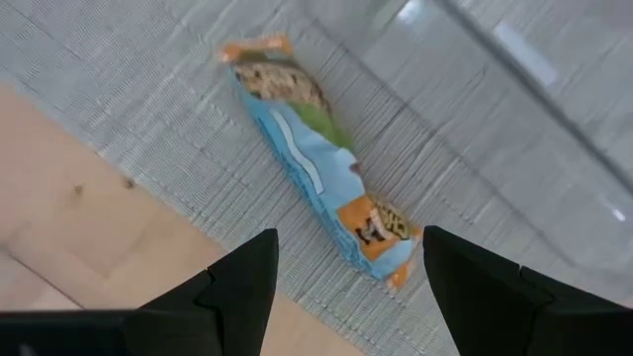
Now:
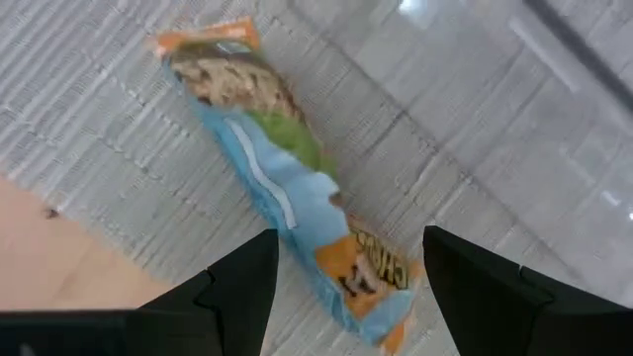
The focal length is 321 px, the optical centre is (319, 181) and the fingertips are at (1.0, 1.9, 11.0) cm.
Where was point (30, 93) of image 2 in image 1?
[115, 91]
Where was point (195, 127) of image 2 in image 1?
[241, 116]
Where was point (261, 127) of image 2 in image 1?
[298, 114]
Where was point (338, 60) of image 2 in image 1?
[353, 65]
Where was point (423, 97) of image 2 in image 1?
[420, 94]
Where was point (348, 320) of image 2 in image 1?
[363, 264]
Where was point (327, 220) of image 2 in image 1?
[348, 184]
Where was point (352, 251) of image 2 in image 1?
[367, 206]
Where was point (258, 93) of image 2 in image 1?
[297, 89]
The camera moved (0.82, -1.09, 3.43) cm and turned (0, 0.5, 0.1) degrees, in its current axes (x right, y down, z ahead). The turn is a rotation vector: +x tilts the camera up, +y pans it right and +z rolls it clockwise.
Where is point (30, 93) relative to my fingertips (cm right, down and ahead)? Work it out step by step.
Same point in image 1: (115, 91)
Lens distortion: small
Corrected for the turn = (115, 91) rotated by (0, -0.5, -0.1) degrees = (111, 91)
Shift in x = 111 - 30 = 81 px
Pixels from centre = 111 - 319 = -208 px
Depth = (focal length * move right - pixels from centre * move ahead) / shift = (321 * 0.82 - (-208) * 3.43) / 81 = (263.22 - (-713.44)) / 81 = 976.66 / 81 = 12.1 cm
Right of the camera = (x - centre x) * depth / focal length = (30 - 319) * 12.1 / 321 = -10.9 cm
Down from the camera = (y - centre y) * depth / focal length = (93 - 181) * 12.1 / 321 = -3.3 cm
Offset = (right, down, depth) - fingertips = (-10.9, -3.3, 12.1) - (1.0, 1.9, 11.0) = (-11.9, -5.2, 1.1) cm
Between the fingers? no
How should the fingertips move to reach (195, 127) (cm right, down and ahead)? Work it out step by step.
Same point in image 1: (241, 116)
Lens distortion: small
Corrected for the turn = (241, 116) rotated by (0, -0.5, -0.1) degrees = (238, 116)
Shift in x = 238 - 195 = 43 px
Pixels from centre = 238 - 319 = -81 px
Depth = (focal length * move right - pixels from centre * move ahead) / shift = (321 * 0.82 - (-81) * 3.43) / 43 = (263.22 - (-277.83)) / 43 = 541.05 / 43 = 12.6 cm
Right of the camera = (x - centre x) * depth / focal length = (195 - 319) * 12.6 / 321 = -4.9 cm
Down from the camera = (y - centre y) * depth / focal length = (127 - 181) * 12.6 / 321 = -2.1 cm
Offset = (right, down, depth) - fingertips = (-4.9, -2.1, 12.6) - (1.0, 1.9, 11.0) = (-5.9, -4.0, 1.6) cm
Between the fingers? no
